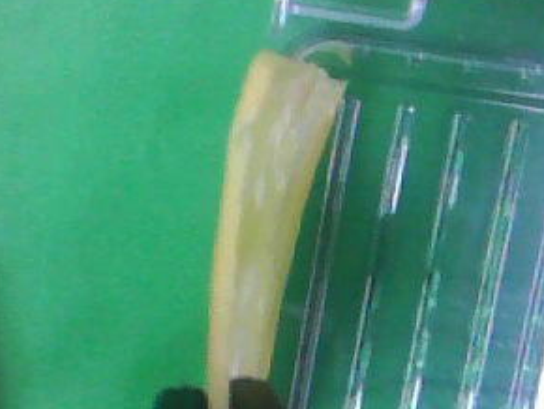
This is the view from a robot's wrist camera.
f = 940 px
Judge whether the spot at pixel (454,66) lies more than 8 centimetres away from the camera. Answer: Yes.
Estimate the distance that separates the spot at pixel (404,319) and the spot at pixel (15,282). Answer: Taking depth into account, the spot at pixel (404,319) and the spot at pixel (15,282) are 7.9 centimetres apart.
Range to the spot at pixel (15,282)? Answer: The distance from the camera to the spot at pixel (15,282) is 18.9 centimetres.
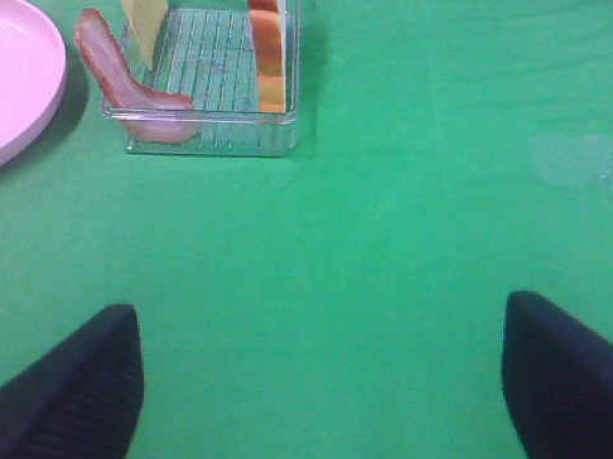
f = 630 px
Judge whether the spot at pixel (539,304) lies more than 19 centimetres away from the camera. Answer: No.
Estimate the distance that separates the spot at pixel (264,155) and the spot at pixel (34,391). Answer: Taking depth into account, the spot at pixel (264,155) and the spot at pixel (34,391) are 37.7 centimetres apart.
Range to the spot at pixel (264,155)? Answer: The distance from the camera to the spot at pixel (264,155) is 45.7 centimetres.
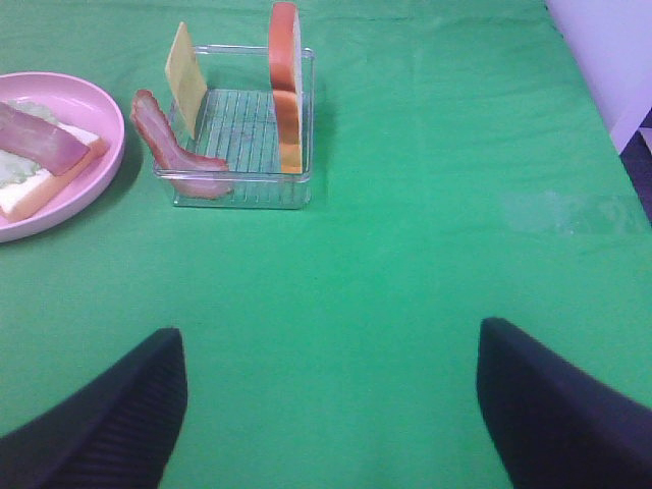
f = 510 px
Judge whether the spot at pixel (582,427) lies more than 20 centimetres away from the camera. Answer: No.
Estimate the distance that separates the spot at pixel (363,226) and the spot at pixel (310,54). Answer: Taking depth into account, the spot at pixel (363,226) and the spot at pixel (310,54) are 20.3 centimetres apart.
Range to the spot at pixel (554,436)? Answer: The distance from the camera to the spot at pixel (554,436) is 8.7 centimetres.
